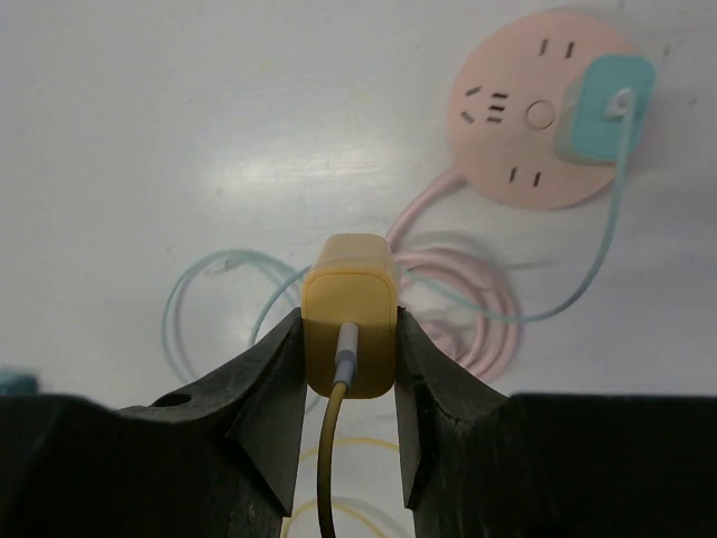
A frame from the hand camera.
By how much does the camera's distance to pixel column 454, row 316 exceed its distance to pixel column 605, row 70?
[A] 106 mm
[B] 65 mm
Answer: A
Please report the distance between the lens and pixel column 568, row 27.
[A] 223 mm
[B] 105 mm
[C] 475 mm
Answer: A
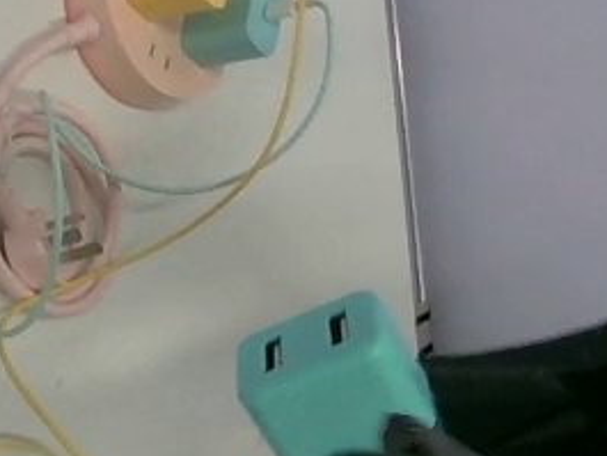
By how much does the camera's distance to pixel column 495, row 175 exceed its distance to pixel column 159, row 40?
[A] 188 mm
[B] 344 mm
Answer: B
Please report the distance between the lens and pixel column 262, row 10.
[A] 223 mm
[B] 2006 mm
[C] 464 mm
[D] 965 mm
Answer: C
